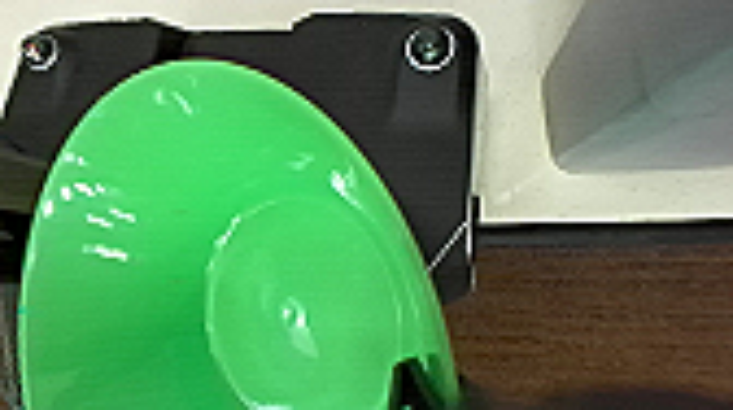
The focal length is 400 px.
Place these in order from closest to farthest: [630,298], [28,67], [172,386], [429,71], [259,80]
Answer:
1. [259,80]
2. [172,386]
3. [429,71]
4. [28,67]
5. [630,298]

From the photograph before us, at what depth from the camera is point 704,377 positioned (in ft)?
1.993

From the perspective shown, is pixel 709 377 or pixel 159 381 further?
pixel 709 377

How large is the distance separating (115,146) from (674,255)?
2.560 feet

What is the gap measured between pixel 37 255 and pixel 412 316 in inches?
6.30

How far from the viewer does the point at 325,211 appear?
0.167 metres

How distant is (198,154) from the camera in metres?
0.172

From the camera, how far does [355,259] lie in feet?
0.525

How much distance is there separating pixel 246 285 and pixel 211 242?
0.027 m

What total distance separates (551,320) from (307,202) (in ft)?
2.021

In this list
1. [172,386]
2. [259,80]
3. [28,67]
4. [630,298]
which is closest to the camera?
[259,80]

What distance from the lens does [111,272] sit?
0.581 ft

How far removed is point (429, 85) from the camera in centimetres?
43.3

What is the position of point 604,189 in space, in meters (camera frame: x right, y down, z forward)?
(0.389, -0.025, 0.642)

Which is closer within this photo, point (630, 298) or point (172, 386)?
point (172, 386)

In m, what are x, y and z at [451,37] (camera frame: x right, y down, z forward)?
(0.096, -0.187, 0.438)

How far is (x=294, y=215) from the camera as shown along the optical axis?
17.6cm

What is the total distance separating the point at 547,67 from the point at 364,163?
25.33 inches

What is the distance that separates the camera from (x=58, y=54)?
0.516 meters

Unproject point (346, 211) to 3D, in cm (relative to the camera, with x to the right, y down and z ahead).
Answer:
(-0.8, 0.3, 15.9)

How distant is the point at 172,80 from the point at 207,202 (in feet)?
0.180

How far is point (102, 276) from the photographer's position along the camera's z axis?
176 millimetres

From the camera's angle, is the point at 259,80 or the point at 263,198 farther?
the point at 263,198
